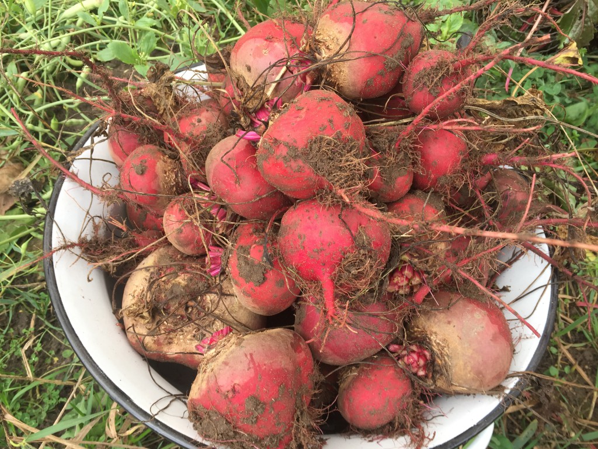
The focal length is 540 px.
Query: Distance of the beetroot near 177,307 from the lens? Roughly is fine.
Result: Approximately 43 cm
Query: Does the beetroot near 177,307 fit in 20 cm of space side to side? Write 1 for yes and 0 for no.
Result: 1
